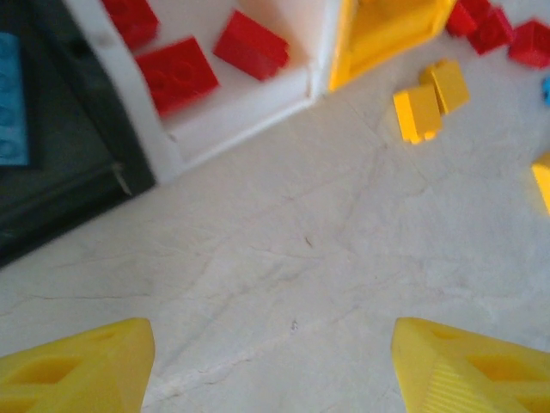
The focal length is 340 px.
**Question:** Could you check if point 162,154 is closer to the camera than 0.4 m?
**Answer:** yep

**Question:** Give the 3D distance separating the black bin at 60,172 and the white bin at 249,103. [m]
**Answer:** 0.112 m

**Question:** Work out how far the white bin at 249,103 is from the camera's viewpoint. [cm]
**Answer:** 18.6 cm

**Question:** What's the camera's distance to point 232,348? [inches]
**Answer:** 8.9 in

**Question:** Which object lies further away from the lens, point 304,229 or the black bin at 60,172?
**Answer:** point 304,229

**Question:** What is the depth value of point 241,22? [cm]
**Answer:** 19.5 cm

